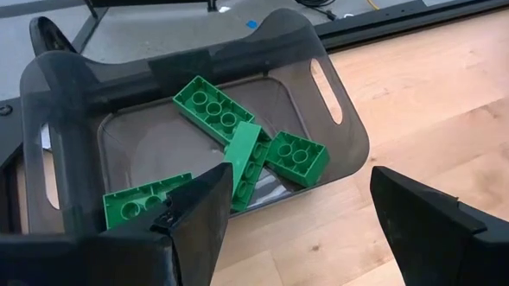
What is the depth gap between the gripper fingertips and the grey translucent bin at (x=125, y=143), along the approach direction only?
Around 0.128 metres forward.
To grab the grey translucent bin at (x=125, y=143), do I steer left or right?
Left, judging by the image.
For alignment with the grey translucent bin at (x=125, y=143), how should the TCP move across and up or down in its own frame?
The gripper should go 0.144 metres left and 0.035 metres down.
